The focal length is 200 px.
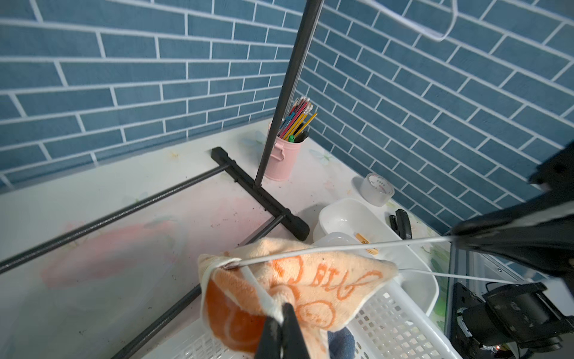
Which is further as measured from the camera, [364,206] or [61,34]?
[364,206]

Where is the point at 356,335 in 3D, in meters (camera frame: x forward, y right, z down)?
(0.337, 0.127, 0.224)

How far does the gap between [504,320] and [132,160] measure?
0.760 m

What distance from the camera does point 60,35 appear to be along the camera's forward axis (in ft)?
0.940

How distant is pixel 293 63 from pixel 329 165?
415 mm

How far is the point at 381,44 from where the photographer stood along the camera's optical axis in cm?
56.9

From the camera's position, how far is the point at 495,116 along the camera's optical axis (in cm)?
49.1

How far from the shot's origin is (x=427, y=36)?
1.653 feet

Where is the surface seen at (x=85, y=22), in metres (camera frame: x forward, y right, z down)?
(0.298, -0.287, -0.236)

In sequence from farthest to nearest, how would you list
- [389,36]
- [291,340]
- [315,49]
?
[315,49] → [389,36] → [291,340]

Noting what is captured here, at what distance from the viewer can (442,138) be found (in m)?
0.569

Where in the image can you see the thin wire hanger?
(353, 247)

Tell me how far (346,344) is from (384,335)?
7.1 centimetres

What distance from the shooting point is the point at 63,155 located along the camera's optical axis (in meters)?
0.368

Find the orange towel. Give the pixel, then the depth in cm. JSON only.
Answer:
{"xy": [310, 279], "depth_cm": 13.9}

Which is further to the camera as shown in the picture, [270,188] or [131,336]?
[270,188]

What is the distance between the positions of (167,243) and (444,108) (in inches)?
28.56

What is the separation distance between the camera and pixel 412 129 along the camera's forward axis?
604mm

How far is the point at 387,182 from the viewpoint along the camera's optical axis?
24.85 inches
